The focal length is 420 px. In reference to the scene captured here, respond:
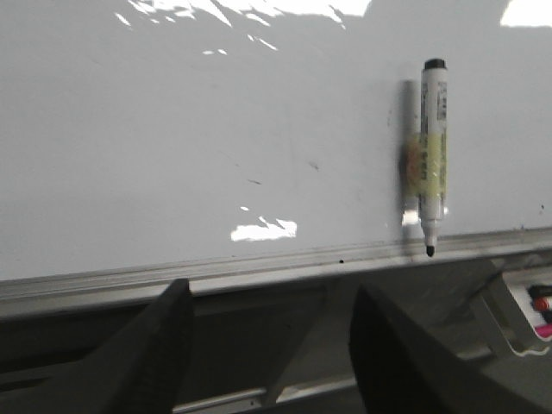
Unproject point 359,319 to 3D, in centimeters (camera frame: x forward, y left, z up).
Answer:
(10.9, -2.1, -3.3)

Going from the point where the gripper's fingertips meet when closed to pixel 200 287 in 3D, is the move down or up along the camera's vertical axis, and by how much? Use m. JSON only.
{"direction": "down", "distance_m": 0.024}

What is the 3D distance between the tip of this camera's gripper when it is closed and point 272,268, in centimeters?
15.1

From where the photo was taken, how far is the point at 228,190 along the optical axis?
0.262 meters

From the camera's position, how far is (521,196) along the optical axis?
34.0 centimetres

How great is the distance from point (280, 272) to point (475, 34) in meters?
0.232

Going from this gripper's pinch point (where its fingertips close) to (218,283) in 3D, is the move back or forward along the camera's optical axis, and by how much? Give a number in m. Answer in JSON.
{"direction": "forward", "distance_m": 0.137}

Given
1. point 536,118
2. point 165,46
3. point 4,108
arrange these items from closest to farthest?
1. point 4,108
2. point 165,46
3. point 536,118

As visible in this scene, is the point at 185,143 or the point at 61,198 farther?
the point at 185,143

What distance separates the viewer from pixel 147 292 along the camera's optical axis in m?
0.238

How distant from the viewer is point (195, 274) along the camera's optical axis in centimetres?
25.0

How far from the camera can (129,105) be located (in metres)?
0.242

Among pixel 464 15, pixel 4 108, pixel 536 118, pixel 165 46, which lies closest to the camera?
pixel 4 108

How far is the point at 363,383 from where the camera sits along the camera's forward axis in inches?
4.09

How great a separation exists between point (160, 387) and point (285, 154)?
0.668ft

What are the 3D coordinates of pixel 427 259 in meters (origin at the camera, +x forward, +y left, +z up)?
(0.307, -0.108, -0.050)

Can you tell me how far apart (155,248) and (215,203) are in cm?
4.3

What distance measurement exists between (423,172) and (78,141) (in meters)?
0.212

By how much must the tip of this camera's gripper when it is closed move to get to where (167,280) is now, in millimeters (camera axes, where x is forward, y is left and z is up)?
(127, 62, -19)

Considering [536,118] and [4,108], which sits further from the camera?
[536,118]

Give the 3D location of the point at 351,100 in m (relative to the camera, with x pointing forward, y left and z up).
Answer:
(0.289, -0.051, 0.061)

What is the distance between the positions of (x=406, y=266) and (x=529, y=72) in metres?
0.187

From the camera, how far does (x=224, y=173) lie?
0.261 meters

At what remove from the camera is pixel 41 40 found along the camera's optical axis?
0.226 m

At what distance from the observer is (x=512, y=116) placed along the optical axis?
1.105 ft

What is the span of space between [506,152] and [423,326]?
1.078ft
